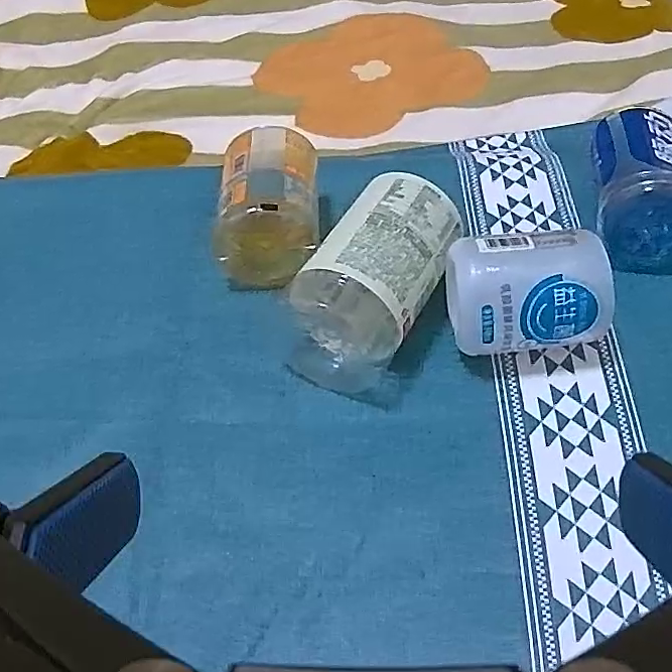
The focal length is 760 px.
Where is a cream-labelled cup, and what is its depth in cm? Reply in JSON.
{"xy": [371, 277], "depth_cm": 34.9}
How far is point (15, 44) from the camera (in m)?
1.04
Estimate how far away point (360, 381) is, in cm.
37.7
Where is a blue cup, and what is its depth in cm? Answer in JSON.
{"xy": [650, 191], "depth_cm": 39.3}
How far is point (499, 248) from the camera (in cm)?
35.7
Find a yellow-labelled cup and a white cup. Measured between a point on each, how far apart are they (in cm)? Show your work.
Yellow-labelled cup: at (266, 219), depth ≈ 39.3 cm
White cup: at (529, 291), depth ≈ 34.8 cm
Gap across the image ≈ 13.4 cm
Depth gap = 39.3 - 34.8 = 4.5 cm
Distance = √(gap across the image² + depth gap²) = √(13.4² + 4.5²) = 14.1 cm
